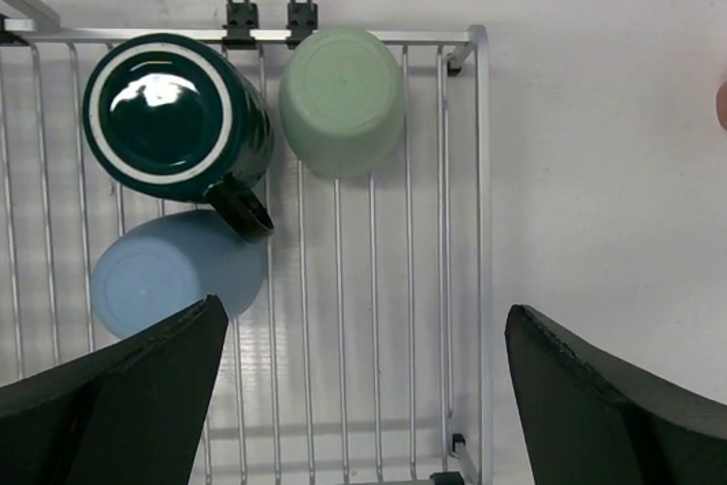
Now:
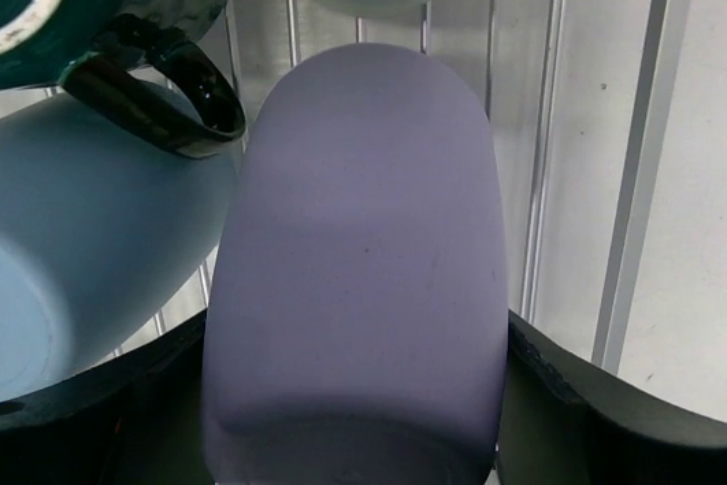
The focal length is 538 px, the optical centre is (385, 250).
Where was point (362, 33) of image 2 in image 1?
[335, 190]
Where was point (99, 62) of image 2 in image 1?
[223, 185]
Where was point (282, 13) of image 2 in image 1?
[290, 180]
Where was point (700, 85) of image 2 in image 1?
[537, 217]
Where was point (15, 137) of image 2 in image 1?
[173, 222]
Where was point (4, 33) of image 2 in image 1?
[189, 173]
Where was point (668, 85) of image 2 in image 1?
[518, 217]
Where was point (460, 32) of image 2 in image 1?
[392, 189]
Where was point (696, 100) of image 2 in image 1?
[537, 226]
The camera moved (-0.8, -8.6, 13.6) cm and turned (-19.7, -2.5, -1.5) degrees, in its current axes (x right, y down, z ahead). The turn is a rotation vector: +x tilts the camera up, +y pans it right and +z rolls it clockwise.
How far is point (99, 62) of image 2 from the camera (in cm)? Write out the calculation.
Same point in image 1: (223, 185)
Lens distortion: small
With the camera's turn undone = (223, 185) rotated by (19.7, 2.5, 1.5) degrees = (237, -22)
Shift in x = 237 - 99 = 138 px
Pixels from centre = 237 - 385 = -148 px
Depth = (focal length × move right - pixels from centre × move ahead) / shift = (538 × (-0.8) - (-148) × 13.6) / 138 = (-430.4 - (-2012.8)) / 138 = 1582.4 / 138 = 11.5 cm
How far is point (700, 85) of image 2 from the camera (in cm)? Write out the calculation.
Same point in image 1: (537, 217)
Lens distortion: small
With the camera's turn undone = (537, 217) rotated by (19.7, 2.5, 1.5) degrees = (581, 22)
Shift in x = 581 - 700 = -119 px
Pixels from centre = 581 - 385 = 196 px
Depth = (focal length × move right - pixels from centre × move ahead) / shift = (538 × (-0.8) - 196 × 13.6) / (-119) = (-430.4 - 2665.6) / (-119) = -3096 / (-119) = 26.0 cm
